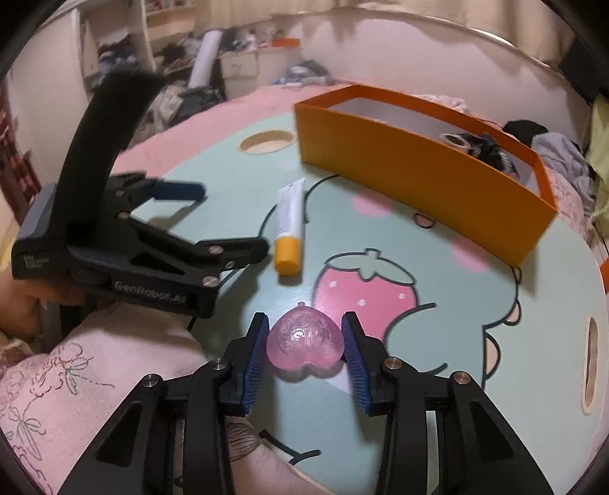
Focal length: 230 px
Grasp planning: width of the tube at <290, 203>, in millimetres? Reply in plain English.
In reality, the tube at <290, 203> is 18 millimetres wide.
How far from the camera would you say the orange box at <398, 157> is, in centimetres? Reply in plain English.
From the viewpoint of this photo, the orange box at <398, 157> is 15.7 centimetres away.
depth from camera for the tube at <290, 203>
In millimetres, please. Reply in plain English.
The estimated depth of the tube at <290, 203> from the camera is 171 millimetres.
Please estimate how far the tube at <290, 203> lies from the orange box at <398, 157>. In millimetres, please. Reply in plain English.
The estimated distance from the orange box at <398, 157> to the tube at <290, 203> is 91 millimetres.
